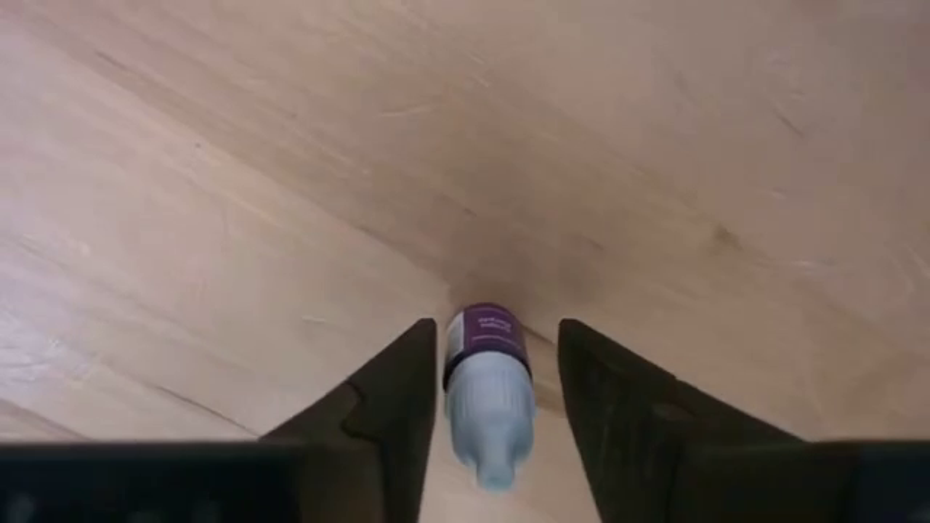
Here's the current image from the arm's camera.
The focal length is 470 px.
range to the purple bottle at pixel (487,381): 8 centimetres.
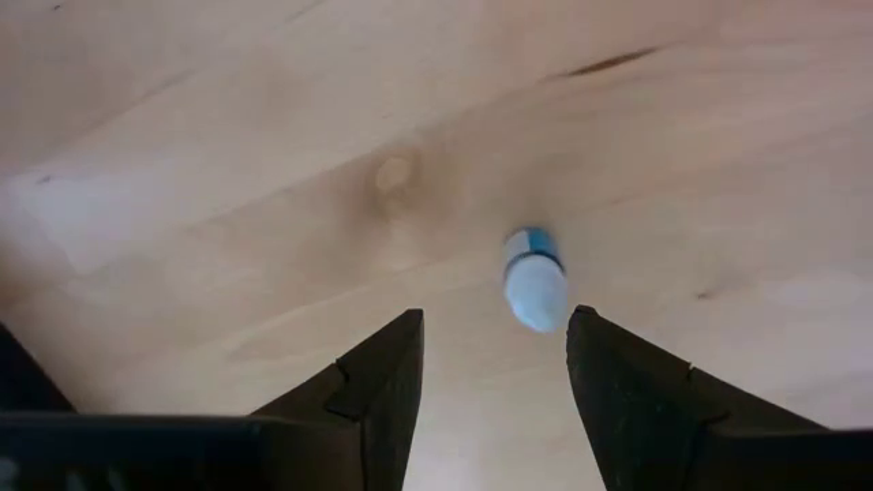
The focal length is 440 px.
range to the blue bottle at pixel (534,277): 13 centimetres.
